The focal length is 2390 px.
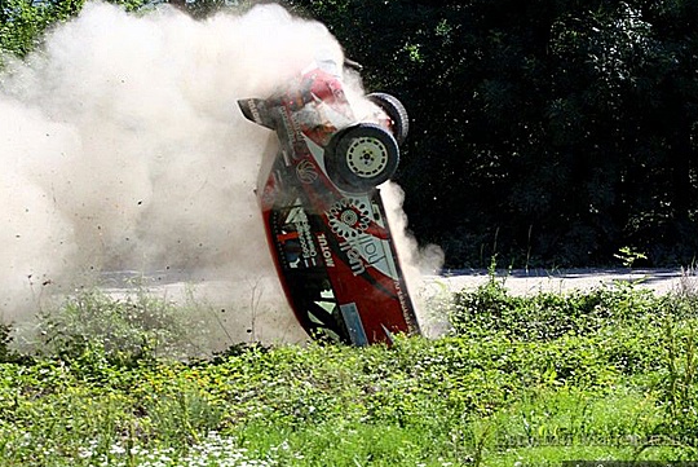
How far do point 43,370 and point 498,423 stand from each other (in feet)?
16.8

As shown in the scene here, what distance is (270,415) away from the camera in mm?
15647

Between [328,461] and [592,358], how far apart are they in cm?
587

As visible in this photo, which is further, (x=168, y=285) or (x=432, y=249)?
(x=432, y=249)

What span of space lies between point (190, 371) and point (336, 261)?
3.09 m

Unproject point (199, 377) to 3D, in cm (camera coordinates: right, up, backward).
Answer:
(-114, -110, -1830)

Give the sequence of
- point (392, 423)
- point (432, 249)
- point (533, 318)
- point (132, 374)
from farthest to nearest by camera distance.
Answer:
point (432, 249) → point (533, 318) → point (132, 374) → point (392, 423)

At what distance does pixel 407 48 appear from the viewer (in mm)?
48046

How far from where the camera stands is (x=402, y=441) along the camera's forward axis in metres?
14.3

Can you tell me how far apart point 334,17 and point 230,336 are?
92.3 feet

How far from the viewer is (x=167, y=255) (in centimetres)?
2715

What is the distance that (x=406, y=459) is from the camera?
13.7m

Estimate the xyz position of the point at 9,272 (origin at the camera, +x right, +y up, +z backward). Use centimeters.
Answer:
(-316, -36, -2226)

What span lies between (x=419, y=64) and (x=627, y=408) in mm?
32608

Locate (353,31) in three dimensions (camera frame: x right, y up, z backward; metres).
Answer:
(0.09, 4.17, -49.39)

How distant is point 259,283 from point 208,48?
8.18ft

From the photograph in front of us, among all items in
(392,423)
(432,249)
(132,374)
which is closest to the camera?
(392,423)

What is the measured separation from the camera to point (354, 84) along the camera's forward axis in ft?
78.2

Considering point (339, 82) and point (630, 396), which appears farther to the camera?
point (339, 82)

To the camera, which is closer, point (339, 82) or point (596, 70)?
point (339, 82)

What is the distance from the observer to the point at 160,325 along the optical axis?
22.7 meters

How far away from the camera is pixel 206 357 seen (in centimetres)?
2105

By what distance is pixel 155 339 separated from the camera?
20868mm
